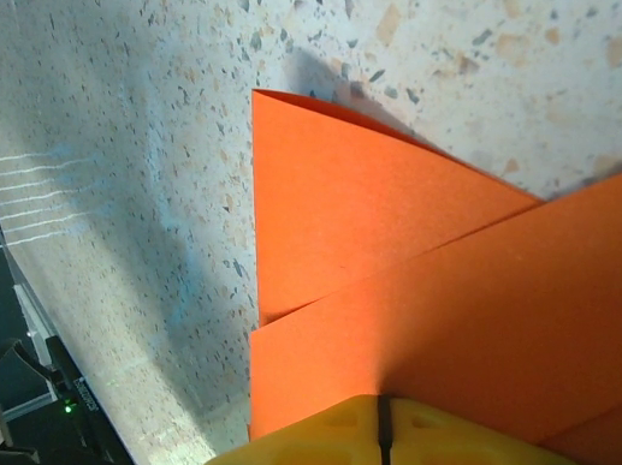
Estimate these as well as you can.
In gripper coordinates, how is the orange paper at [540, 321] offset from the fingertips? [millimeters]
right 19 millimetres, then up 37 millimetres, then back 18 millimetres
